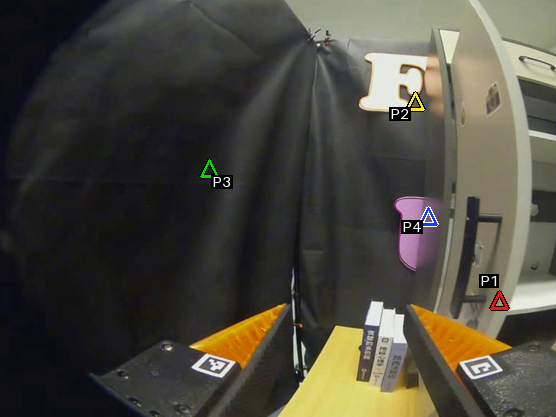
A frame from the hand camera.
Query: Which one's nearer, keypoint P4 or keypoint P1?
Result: That's keypoint P1.
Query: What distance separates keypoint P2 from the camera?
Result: That's 62.1 cm.
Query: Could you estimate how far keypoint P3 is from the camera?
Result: Depth: 45.0 cm.
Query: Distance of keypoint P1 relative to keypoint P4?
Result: The distance is about 41.6 cm.
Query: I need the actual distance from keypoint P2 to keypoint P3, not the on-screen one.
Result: Somewhere around 68.4 cm.
